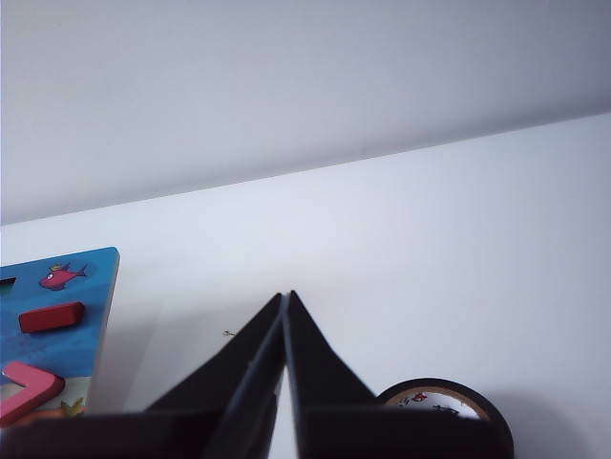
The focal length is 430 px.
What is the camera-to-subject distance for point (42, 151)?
0.544m

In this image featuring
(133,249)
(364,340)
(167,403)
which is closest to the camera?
(167,403)

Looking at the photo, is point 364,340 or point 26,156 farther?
point 26,156

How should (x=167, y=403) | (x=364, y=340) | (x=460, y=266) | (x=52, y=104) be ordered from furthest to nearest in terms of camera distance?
(x=52, y=104)
(x=460, y=266)
(x=364, y=340)
(x=167, y=403)

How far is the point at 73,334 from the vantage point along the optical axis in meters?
0.257

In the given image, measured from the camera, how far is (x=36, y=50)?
0.484m

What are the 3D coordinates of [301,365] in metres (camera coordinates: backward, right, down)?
(-0.076, -0.002, 0.024)

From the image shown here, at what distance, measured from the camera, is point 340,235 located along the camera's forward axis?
40.3 cm

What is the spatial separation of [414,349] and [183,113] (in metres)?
0.405

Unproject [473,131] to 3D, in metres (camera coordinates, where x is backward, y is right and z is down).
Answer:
(-0.570, 0.212, -0.126)

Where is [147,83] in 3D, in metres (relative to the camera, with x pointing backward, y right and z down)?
(-0.511, -0.192, -0.169)

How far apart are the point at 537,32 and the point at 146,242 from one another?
50.4 centimetres

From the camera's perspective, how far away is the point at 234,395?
68 millimetres

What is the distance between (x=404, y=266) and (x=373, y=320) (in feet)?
0.220

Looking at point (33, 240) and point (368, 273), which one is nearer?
point (368, 273)

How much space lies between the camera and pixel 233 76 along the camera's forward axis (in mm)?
513

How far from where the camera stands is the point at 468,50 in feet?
1.692

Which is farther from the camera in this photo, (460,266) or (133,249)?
(133,249)

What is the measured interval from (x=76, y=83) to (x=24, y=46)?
63mm

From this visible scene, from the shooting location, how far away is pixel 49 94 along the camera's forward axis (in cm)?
51.0

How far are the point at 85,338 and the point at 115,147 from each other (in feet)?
1.166

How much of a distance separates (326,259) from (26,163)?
0.429m

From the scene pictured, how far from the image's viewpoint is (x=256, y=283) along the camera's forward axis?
354 mm
